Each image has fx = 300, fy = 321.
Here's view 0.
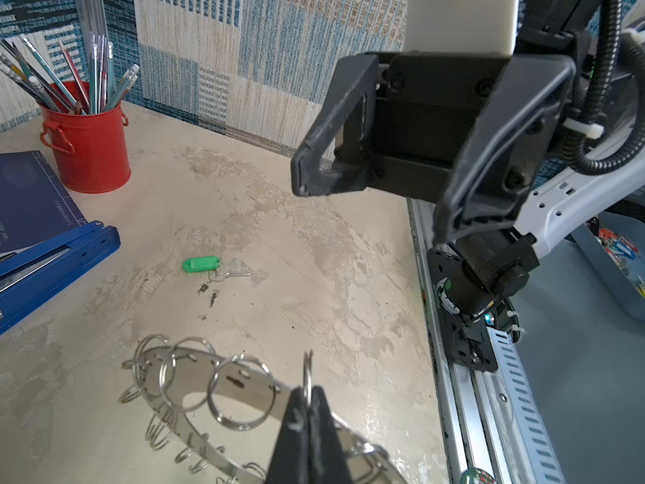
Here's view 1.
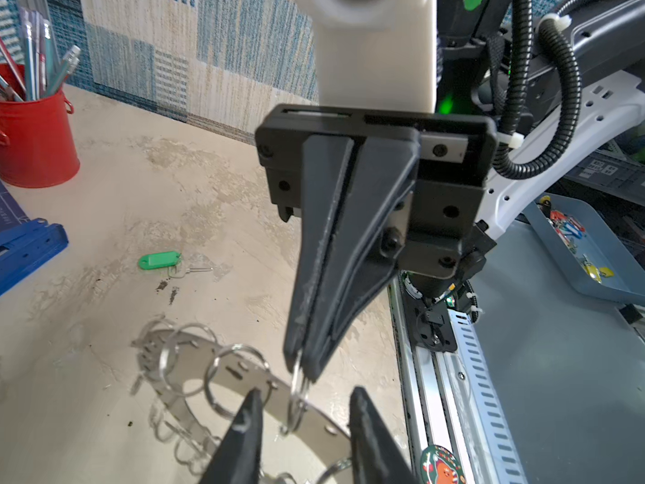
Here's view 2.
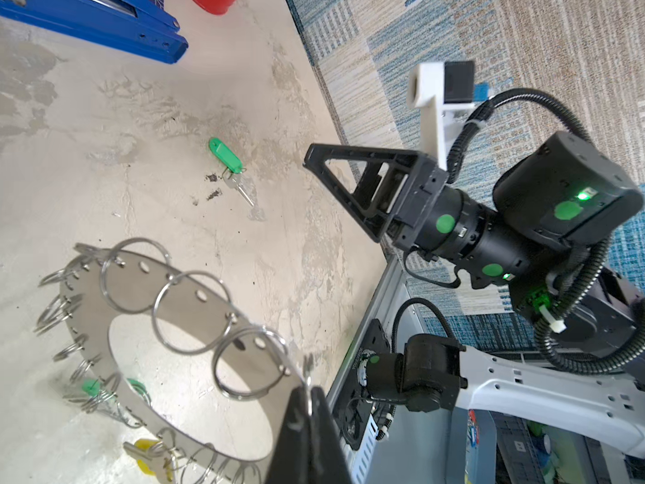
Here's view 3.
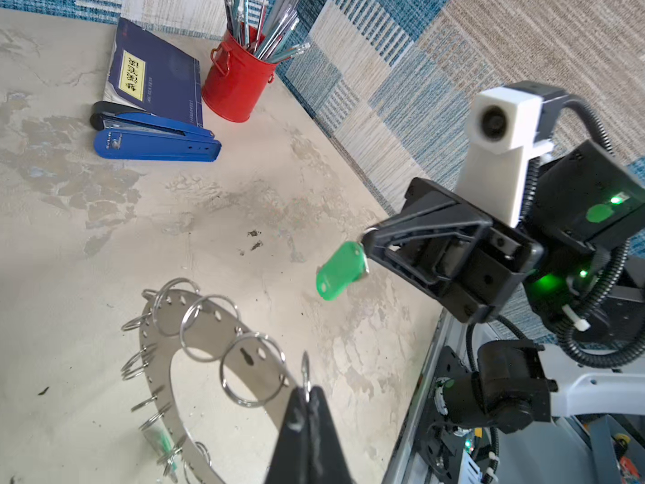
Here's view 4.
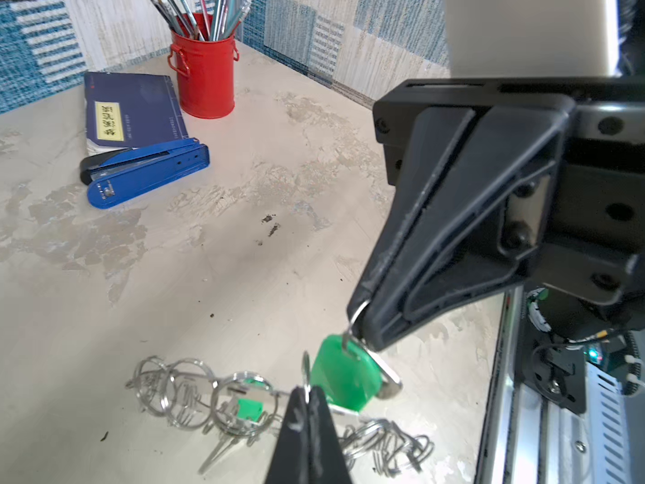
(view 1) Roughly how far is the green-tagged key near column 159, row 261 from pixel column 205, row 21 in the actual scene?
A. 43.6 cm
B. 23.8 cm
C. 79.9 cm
A
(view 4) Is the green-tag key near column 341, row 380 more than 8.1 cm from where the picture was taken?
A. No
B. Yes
B
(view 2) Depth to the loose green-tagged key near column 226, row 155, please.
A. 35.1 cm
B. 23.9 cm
A
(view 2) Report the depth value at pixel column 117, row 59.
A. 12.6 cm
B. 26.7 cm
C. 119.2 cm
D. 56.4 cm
B
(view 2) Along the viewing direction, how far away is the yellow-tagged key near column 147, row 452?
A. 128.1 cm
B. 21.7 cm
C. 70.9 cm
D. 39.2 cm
B
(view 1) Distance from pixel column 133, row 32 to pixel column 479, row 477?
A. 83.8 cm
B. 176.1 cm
A
